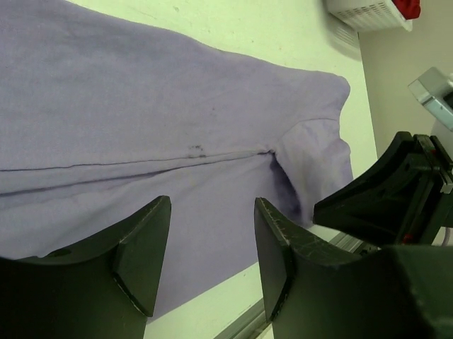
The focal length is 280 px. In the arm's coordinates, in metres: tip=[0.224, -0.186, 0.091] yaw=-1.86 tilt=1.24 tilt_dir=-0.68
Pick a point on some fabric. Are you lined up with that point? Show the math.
Fabric: at (123, 113)
Going straight down, the gripper lands at: (133, 208)
Offset right in the image: about -0.015 m
Offset up in the image: about 0.069 m
Image right, in the arm's axes = (cos(yaw), sin(yaw)) = (cos(-1.86), sin(-1.86)) = (-0.285, -0.958)
Image up, in the arm's axes = (-sin(yaw), cos(yaw)) = (0.958, -0.285)
Move = offset right * image right + offset up * image up = -0.015 * (-0.285, -0.958) + 0.069 * (0.958, -0.285) = (0.070, -0.005) m
Goal = tip + move = (0.224, -0.186) + (0.070, -0.005) = (0.294, -0.191) m
Distance to move = sqrt(0.070^2 + (-0.005)^2) = 0.070 m
Lined up (within 0.02 m)? 0.070 >= 0.02, so no
